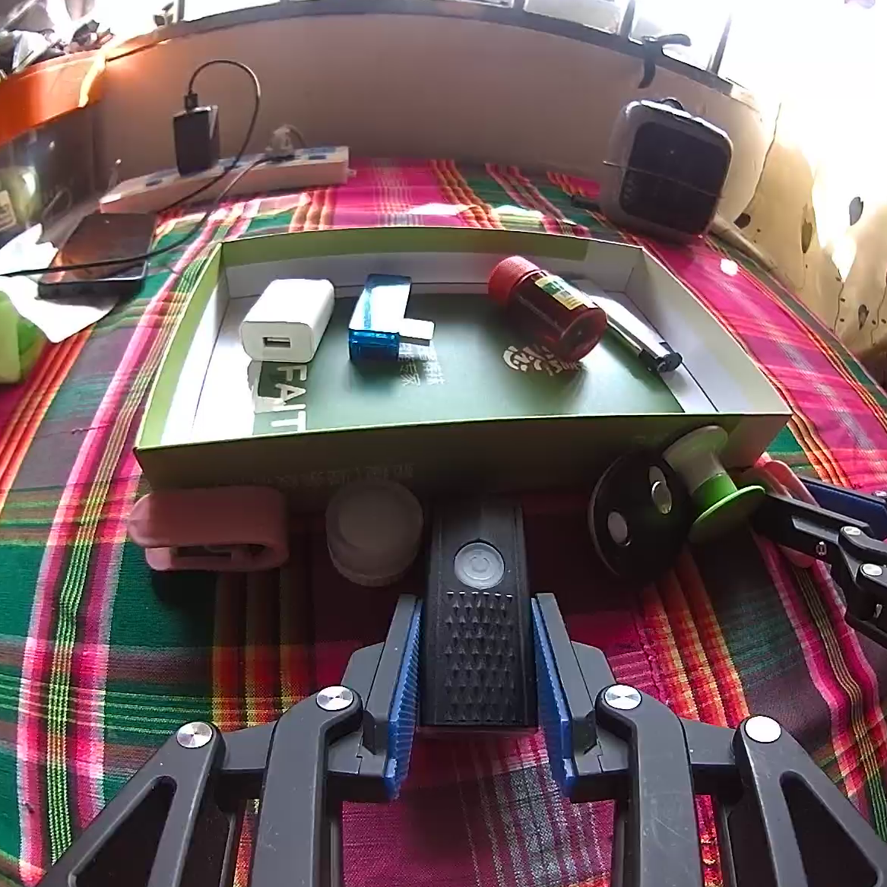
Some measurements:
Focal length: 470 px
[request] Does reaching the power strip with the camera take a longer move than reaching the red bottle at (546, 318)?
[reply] Yes
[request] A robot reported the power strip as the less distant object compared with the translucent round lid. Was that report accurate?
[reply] No
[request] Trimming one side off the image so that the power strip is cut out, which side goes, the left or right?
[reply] Left
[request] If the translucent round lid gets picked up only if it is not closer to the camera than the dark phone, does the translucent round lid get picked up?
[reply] No
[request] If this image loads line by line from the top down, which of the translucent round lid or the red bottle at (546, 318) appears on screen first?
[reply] The red bottle
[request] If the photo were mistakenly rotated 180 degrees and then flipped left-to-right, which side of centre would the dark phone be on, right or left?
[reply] Left
